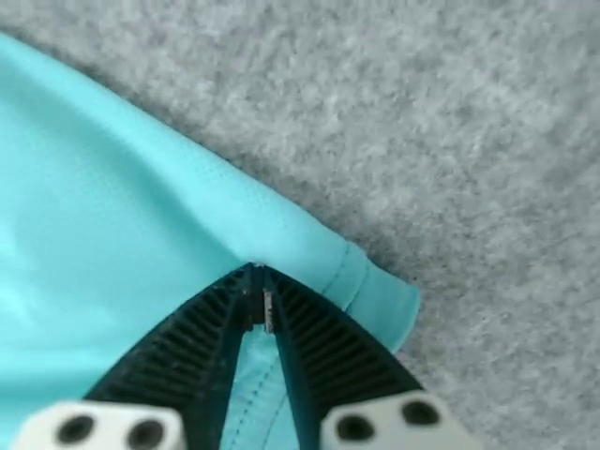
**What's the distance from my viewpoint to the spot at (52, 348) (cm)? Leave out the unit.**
12.2

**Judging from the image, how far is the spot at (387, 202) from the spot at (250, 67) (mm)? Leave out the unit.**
47

